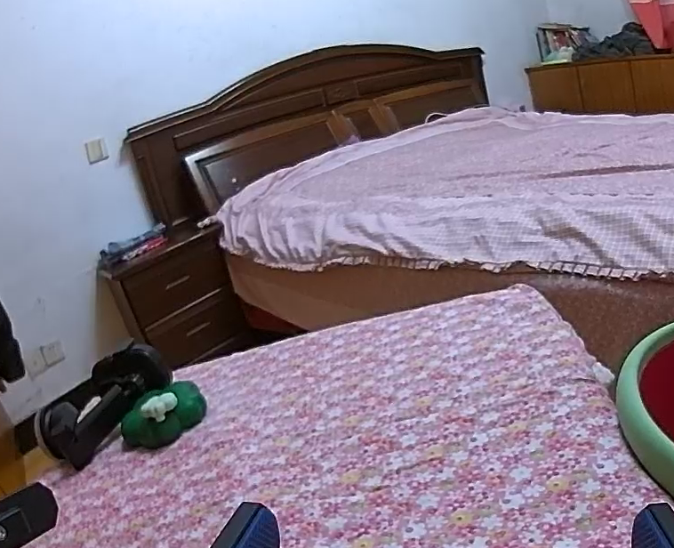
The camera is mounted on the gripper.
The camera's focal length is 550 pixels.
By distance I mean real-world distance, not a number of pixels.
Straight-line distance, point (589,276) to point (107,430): 73.8 centimetres.
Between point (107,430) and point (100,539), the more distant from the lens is point (107,430).
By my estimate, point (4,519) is 15.1 centimetres from the camera.
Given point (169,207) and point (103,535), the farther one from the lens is point (169,207).
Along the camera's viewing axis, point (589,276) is 83.1 centimetres out.
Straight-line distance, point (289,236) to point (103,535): 133.8 centimetres.
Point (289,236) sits 168.1 centimetres from the camera.
